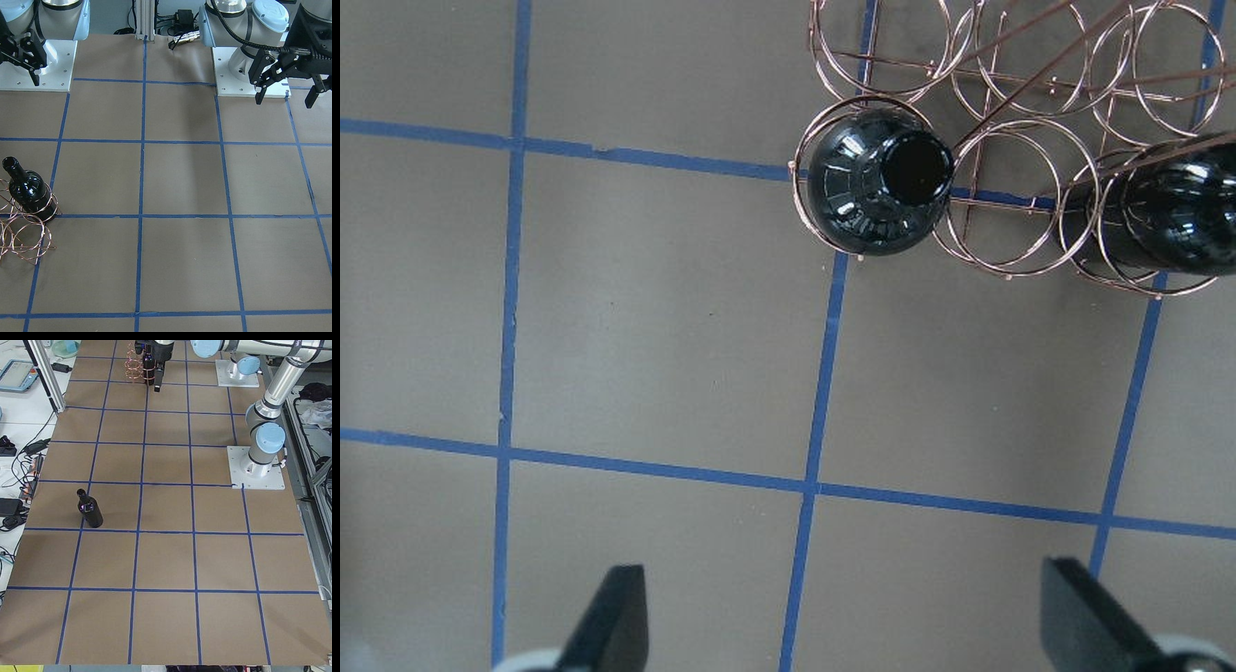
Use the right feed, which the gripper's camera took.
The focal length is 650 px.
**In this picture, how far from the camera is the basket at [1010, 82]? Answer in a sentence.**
Looking through the camera, the basket at [1010, 82] is about 45.9 centimetres away.

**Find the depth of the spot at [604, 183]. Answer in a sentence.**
The spot at [604, 183] is at a depth of 47.4 centimetres.

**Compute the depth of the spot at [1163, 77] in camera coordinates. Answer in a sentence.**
The camera depth at the spot at [1163, 77] is 45.6 centimetres.

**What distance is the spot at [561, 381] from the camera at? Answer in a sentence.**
The spot at [561, 381] lies at roughly 50.4 centimetres from the camera.

